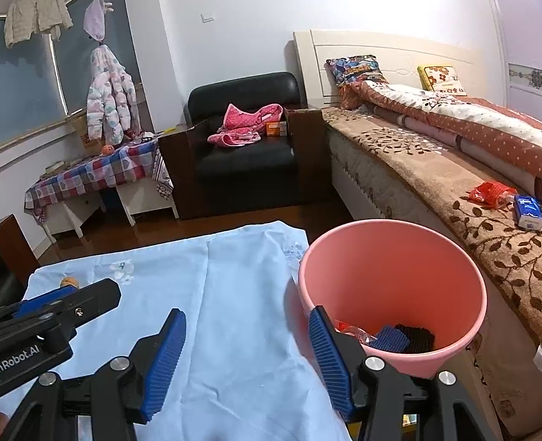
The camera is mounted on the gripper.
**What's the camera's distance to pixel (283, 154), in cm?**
138

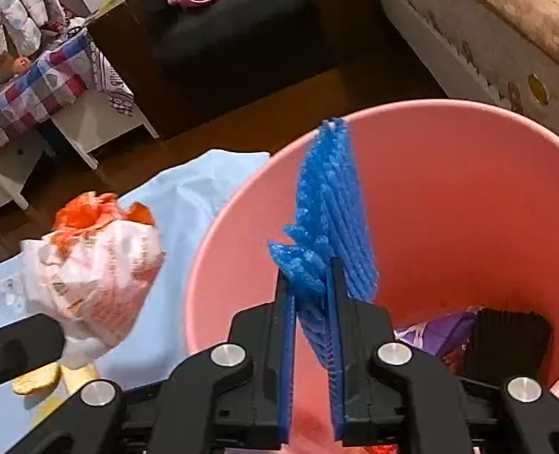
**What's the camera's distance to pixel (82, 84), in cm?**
140

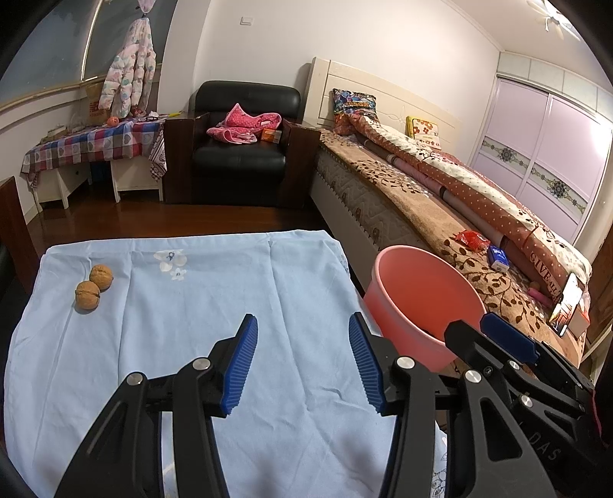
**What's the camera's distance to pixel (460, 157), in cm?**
223

